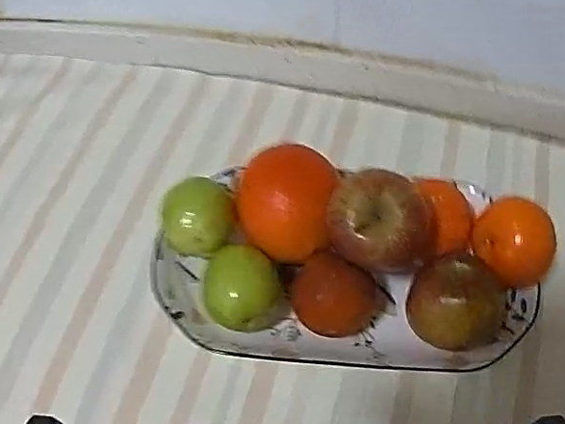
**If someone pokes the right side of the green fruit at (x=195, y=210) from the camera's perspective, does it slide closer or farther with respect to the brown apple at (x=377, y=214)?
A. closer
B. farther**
B

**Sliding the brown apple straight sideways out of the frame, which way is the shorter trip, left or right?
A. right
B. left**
A

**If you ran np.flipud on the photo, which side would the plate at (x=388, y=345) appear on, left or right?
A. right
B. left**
A

